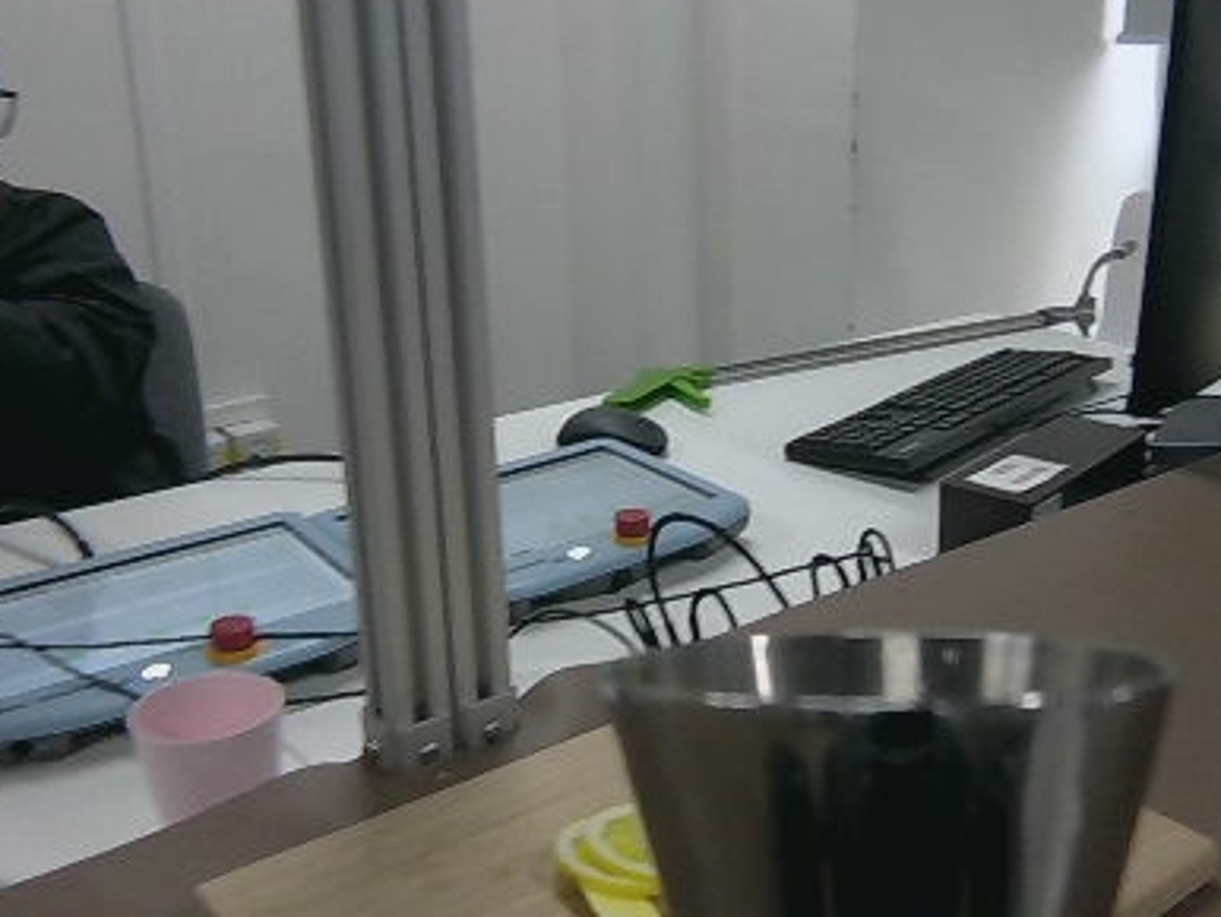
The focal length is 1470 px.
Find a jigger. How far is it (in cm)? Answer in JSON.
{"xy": [893, 814], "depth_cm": 11.6}
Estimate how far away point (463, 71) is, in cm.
61.2
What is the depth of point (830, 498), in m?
1.288
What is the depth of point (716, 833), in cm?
12.2
